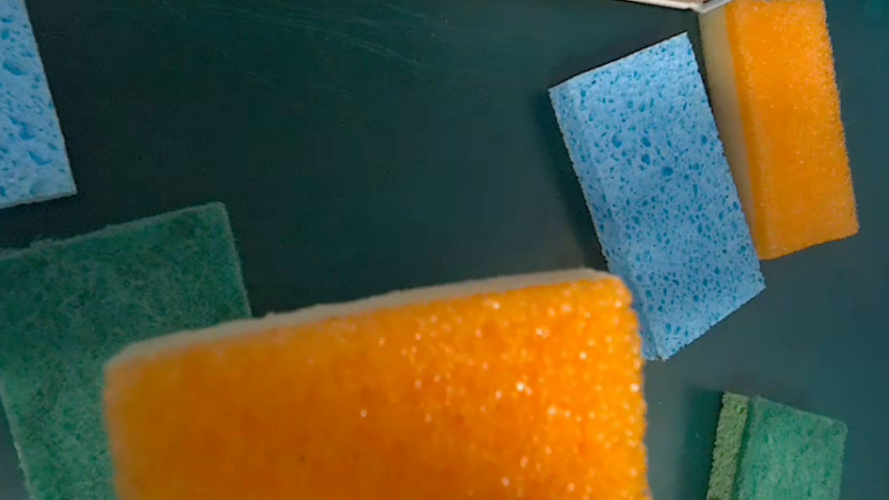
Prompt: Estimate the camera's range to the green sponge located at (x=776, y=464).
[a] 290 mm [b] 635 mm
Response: a

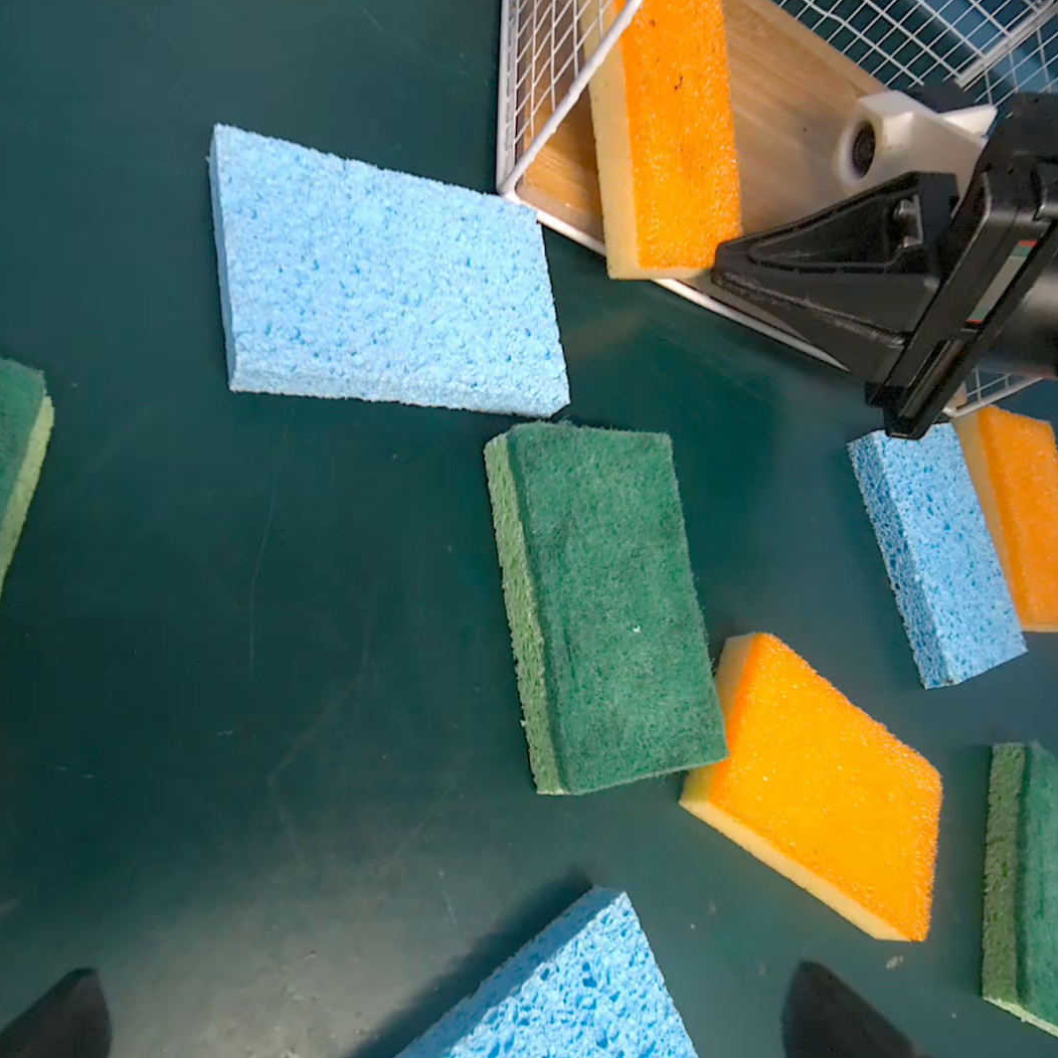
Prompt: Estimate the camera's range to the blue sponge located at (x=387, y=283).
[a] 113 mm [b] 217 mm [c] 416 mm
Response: b

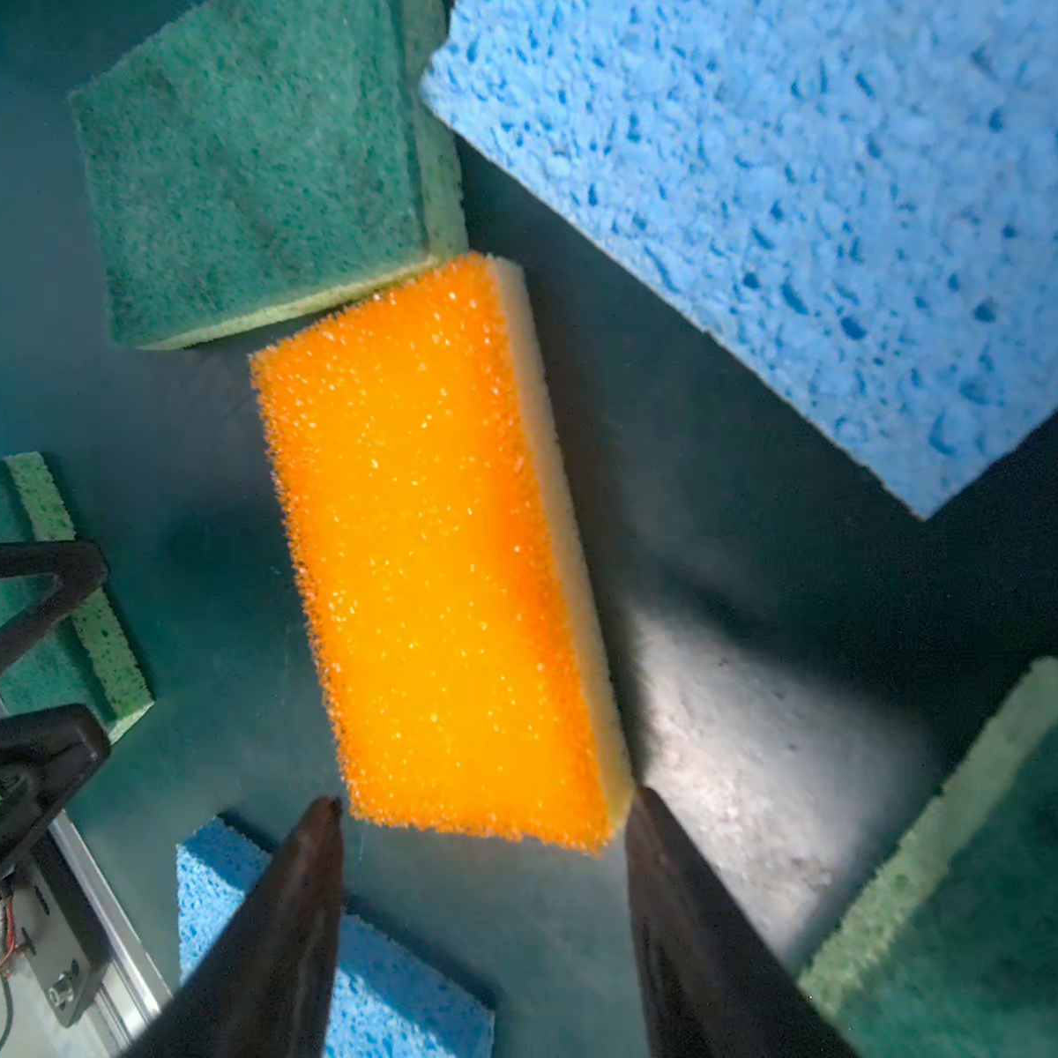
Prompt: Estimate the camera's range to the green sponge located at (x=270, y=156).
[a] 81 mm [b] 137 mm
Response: b

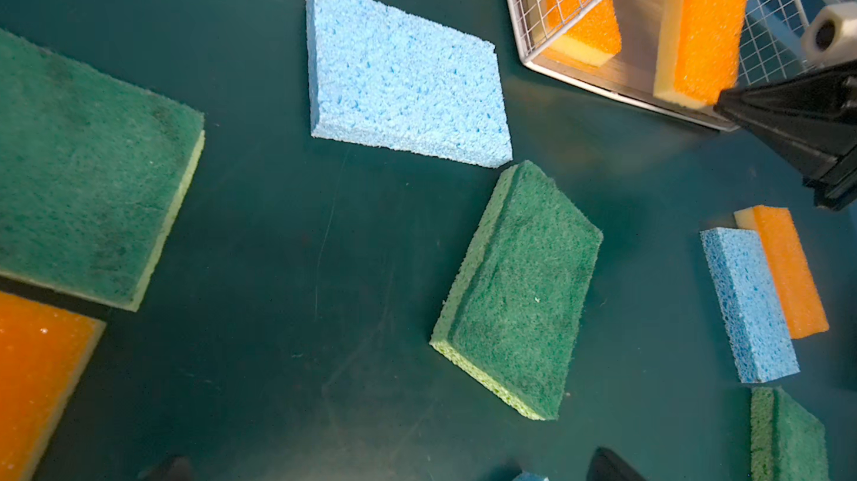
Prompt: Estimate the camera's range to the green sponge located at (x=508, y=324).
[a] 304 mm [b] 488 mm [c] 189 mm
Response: c

